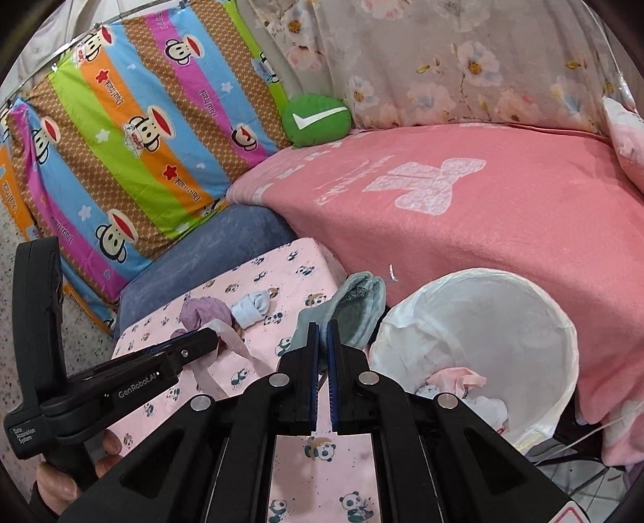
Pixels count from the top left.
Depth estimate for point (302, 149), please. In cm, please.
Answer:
Approximately 118.1 centimetres
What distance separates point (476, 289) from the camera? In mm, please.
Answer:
Approximately 302 millimetres
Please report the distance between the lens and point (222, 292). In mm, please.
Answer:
Approximately 512 millimetres
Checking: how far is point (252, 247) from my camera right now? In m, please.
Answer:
Approximately 0.825 metres
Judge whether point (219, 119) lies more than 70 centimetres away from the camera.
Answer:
Yes
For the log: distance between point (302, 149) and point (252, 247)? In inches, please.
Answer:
Approximately 25.3 inches
